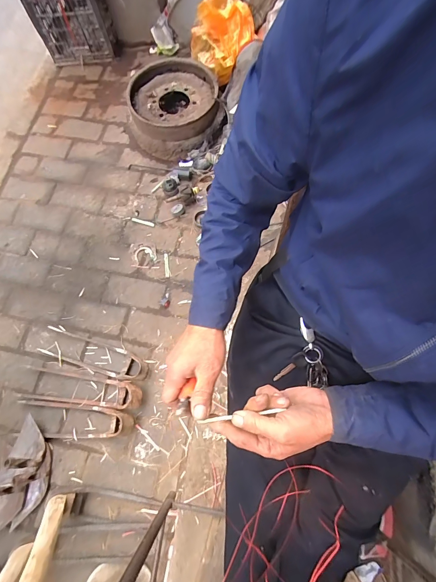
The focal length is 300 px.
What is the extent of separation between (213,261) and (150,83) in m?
1.401

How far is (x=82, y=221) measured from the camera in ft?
4.402

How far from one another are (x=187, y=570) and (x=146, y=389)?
513 mm

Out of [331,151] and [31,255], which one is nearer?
[331,151]

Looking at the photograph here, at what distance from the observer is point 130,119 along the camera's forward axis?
143.0 centimetres

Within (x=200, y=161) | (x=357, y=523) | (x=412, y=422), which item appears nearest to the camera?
(x=412, y=422)

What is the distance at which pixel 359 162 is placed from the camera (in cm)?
21.4

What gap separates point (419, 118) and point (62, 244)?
1380mm

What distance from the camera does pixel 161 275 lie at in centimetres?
121.5

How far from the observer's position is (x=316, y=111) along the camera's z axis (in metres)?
0.220

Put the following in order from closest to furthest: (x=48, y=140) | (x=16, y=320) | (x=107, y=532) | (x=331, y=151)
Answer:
(x=331, y=151), (x=107, y=532), (x=16, y=320), (x=48, y=140)

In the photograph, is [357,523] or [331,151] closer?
[331,151]

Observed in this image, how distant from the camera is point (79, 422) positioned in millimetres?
1020

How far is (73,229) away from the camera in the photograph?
133.0 cm

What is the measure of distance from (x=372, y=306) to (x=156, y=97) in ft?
4.980

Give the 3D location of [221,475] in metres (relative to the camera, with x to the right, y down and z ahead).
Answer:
(0.010, 0.494, 0.791)

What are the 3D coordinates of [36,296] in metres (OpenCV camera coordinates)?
(-0.742, 0.024, 1.236)

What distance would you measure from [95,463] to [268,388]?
0.867 metres

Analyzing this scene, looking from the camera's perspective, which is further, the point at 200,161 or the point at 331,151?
the point at 200,161

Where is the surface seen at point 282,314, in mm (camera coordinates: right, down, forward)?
(107, 39, 500)

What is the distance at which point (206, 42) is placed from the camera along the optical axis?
1322 millimetres

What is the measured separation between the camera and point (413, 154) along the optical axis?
0.592 ft

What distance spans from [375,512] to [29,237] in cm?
152.2
